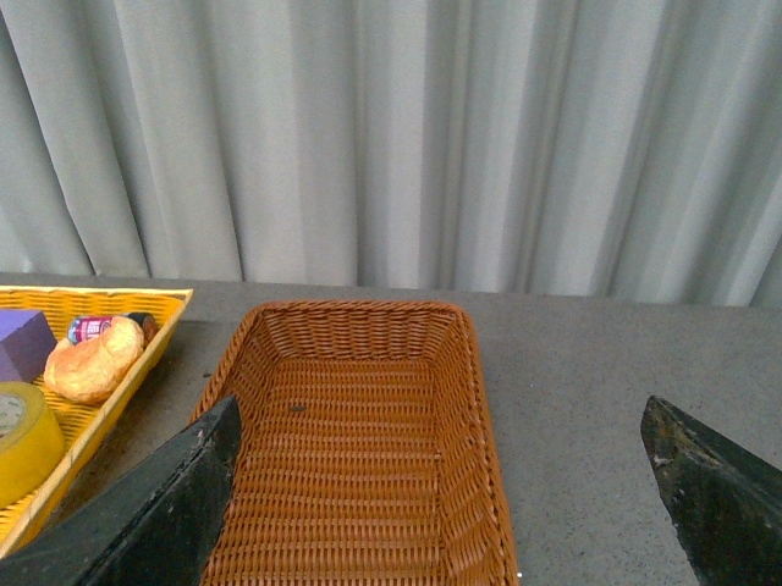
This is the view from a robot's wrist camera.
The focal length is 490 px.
Question: Sideways move to line up with the tape at pixel [31, 434], please. [cm]
Answer: Left by 30.0 cm.

Question: If you want to line up with the brown basket at pixel [368, 482], is it a left or a right move?
Answer: Left.

Question: Would a 30 cm advance of the TCP along its approach vector fall short of the brown basket at pixel [368, 482]? True or false?
Answer: False.

Question: Gripper vs the tape at pixel [31, 434] in the camera picture: move up or move down to point straight at it?
Answer: Down.

